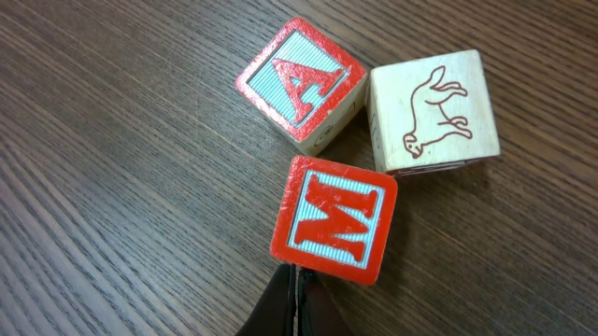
Ranking the surface at <46, 195> and the surface at <445, 194> by depth, the farther comes out as the surface at <46, 195>.
Ranking the surface at <525, 45> and the surface at <44, 165> by depth, the farther comes out as the surface at <44, 165>.
The surface at <399, 318> sits 10.5cm from the camera.
